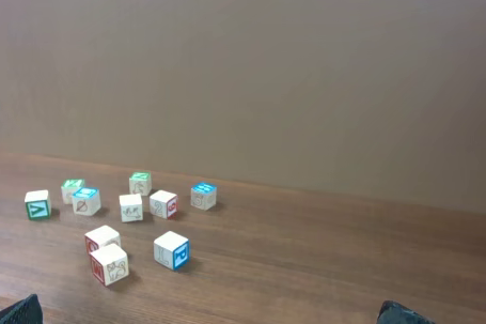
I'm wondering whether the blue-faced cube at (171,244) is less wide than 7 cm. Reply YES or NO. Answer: YES
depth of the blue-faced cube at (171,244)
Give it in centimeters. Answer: approx. 39.8 cm
